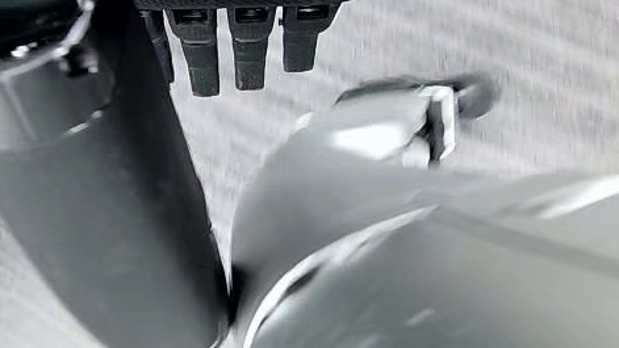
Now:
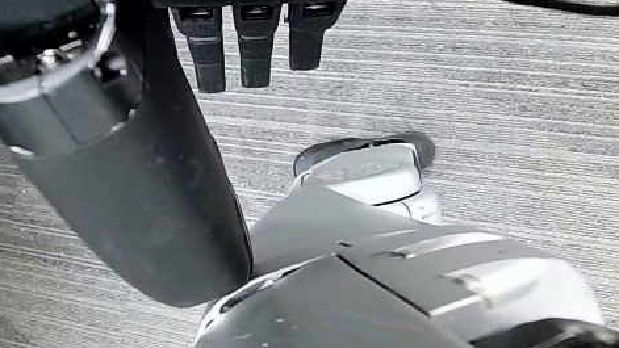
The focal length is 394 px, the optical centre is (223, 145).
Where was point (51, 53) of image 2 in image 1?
moved
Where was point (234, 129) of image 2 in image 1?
hidden
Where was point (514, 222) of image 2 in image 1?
out of view
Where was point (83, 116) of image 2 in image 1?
moved
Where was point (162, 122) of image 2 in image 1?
on the gripper
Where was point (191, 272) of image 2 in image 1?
on the gripper
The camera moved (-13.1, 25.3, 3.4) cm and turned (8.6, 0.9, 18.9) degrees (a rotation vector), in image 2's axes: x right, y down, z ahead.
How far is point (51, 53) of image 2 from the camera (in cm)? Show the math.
Match in image 1: it moved, so can't triangulate
Estimated depth: about 6.0 cm
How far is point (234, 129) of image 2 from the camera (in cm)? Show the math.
Match in image 1: hidden, so can't triangulate
Estimated depth: about 63.3 cm
